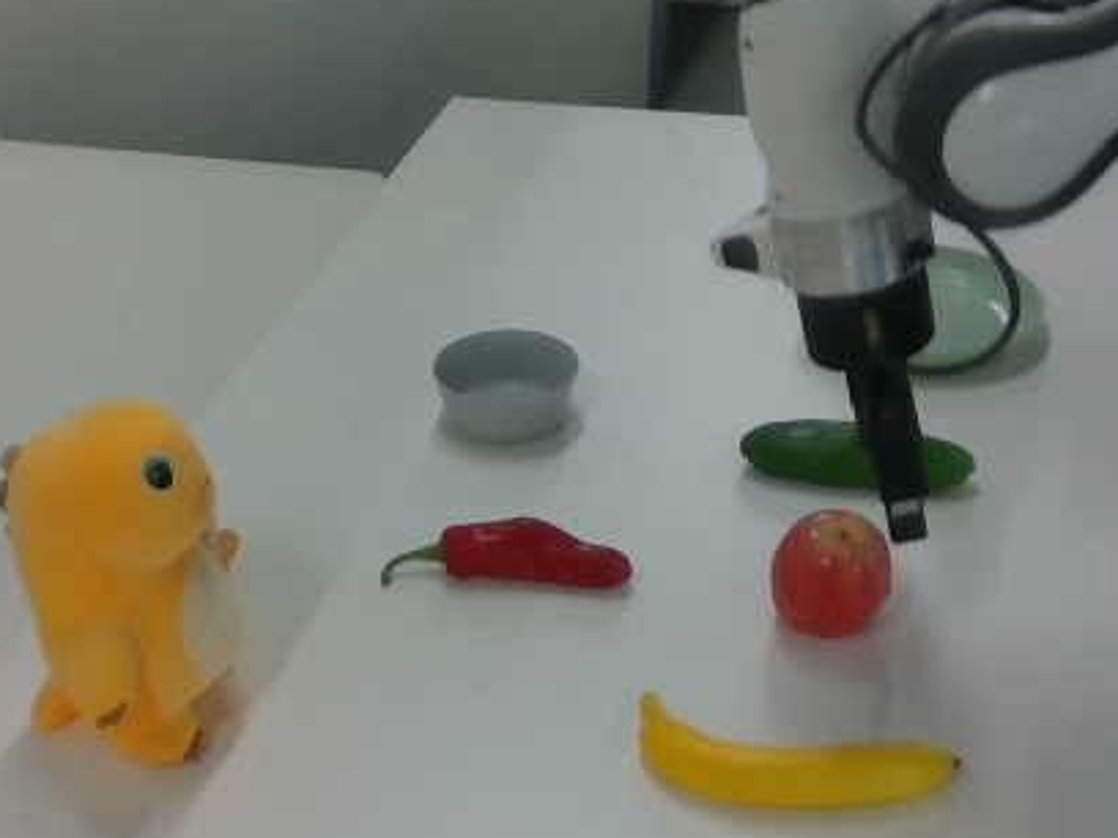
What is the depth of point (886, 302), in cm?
95.9
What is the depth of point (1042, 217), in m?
0.835
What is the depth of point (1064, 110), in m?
0.790
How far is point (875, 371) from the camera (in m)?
0.981
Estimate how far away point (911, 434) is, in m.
0.966
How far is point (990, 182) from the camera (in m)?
0.811
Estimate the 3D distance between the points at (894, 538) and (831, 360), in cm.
12.2
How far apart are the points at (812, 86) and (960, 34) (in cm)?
8.5
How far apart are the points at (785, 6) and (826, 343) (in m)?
0.203
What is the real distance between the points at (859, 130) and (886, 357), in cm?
14.2
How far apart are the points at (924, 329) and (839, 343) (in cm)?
5.0
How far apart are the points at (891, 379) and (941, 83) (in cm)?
21.5
